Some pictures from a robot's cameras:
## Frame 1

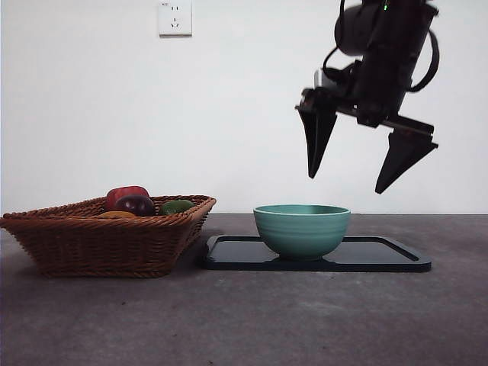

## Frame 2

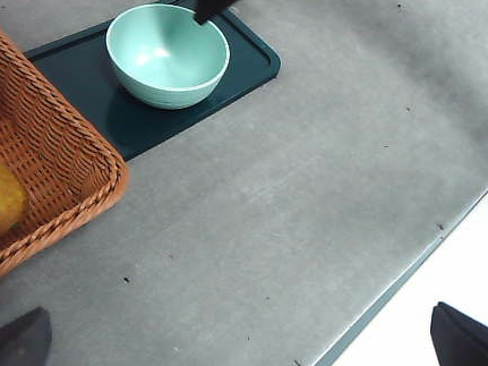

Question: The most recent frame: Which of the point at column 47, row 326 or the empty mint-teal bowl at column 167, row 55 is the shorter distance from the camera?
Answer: The point at column 47, row 326

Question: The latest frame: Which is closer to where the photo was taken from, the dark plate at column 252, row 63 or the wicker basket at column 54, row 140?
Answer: The wicker basket

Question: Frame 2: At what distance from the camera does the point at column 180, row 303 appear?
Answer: 42.7 centimetres

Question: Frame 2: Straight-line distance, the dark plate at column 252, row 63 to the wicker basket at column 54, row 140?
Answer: 25.2 centimetres

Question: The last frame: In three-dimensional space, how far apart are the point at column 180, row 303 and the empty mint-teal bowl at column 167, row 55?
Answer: 28.4 centimetres

